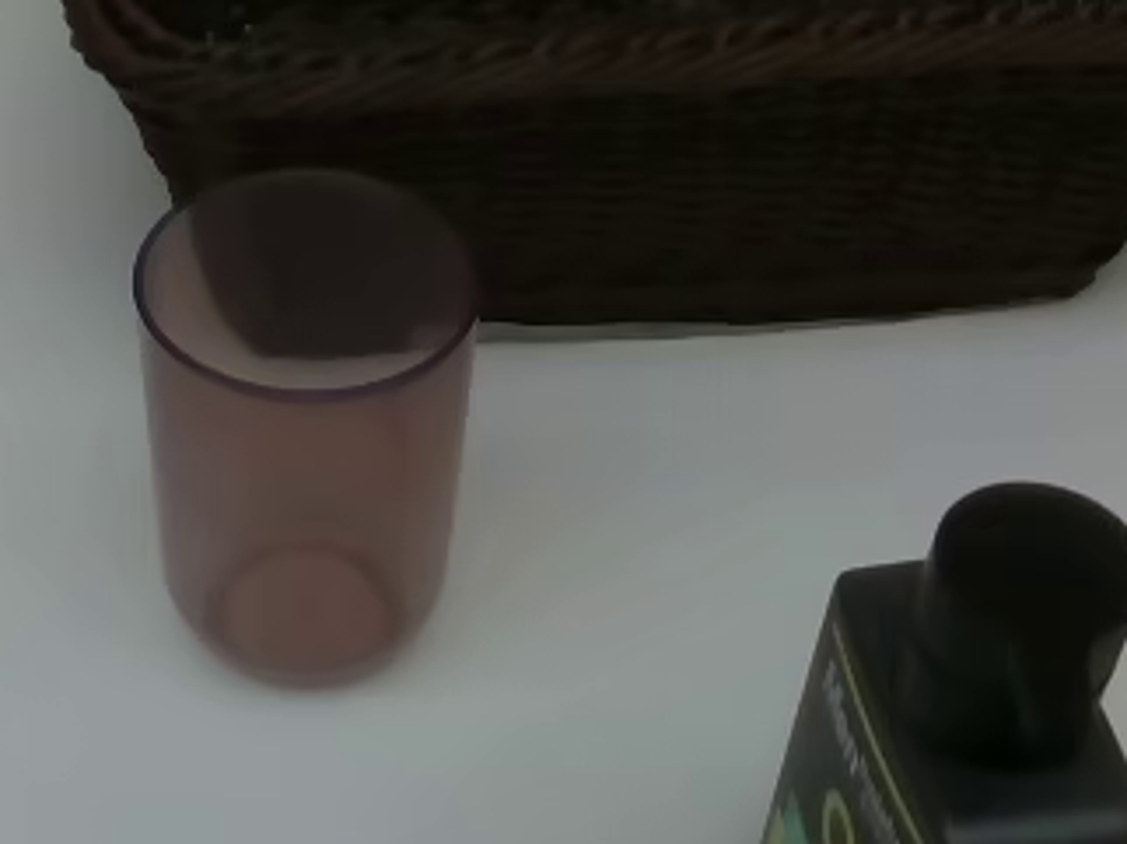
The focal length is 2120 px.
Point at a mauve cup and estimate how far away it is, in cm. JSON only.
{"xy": [309, 299], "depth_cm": 43.7}
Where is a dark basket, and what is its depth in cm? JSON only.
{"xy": [712, 61], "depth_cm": 46.2}
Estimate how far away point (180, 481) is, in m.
0.431
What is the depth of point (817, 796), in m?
0.383
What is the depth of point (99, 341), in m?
0.541
